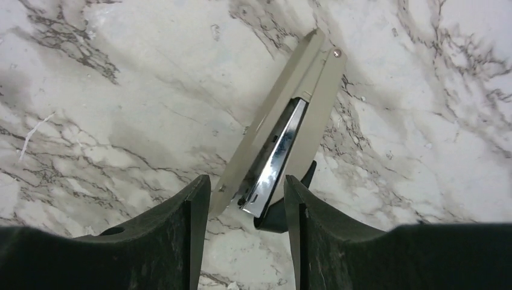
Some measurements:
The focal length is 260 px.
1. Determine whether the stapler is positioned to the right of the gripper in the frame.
Yes.
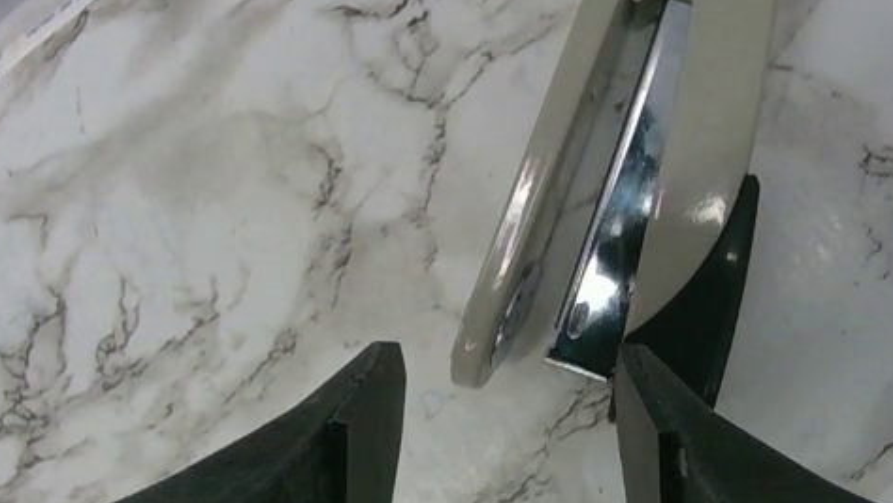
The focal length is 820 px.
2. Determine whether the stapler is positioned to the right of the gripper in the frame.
Yes.
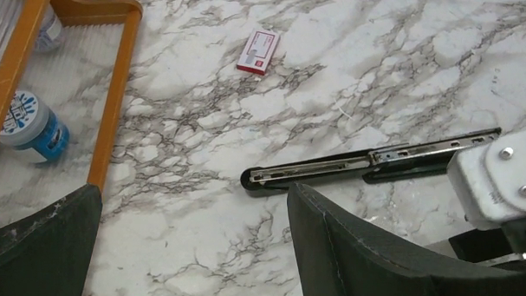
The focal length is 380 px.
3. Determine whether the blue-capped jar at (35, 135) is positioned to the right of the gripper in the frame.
No.
